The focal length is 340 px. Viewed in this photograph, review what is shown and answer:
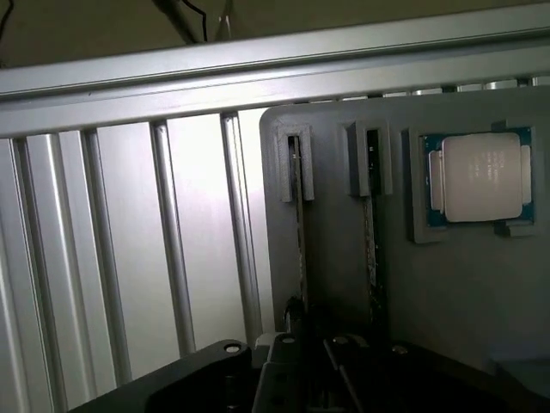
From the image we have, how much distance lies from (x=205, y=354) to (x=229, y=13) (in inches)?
44.46

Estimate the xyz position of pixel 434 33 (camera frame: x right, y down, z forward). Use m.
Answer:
(0.085, -0.094, 0.178)

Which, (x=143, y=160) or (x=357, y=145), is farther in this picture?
(x=143, y=160)

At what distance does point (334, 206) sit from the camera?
0.570 ft

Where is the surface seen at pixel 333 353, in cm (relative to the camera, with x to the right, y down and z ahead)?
(1.7, 4.2, 10.0)

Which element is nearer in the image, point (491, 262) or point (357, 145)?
point (357, 145)

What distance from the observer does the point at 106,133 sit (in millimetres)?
186

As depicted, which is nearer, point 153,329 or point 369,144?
point 369,144

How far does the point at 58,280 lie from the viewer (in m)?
0.192

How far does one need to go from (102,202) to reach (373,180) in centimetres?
14.7

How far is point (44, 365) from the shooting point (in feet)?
0.638

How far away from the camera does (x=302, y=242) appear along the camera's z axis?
0.517ft

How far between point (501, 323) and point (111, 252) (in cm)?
21.7

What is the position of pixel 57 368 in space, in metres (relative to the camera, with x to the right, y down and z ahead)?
(-0.127, 0.092, 0.195)

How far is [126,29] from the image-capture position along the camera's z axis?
105.1 cm

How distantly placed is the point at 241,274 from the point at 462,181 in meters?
0.123

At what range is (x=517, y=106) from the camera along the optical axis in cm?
17.1

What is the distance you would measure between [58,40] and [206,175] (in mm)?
1197

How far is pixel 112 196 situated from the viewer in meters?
0.188

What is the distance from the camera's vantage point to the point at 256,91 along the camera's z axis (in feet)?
0.596

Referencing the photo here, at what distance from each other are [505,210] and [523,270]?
4.0 cm
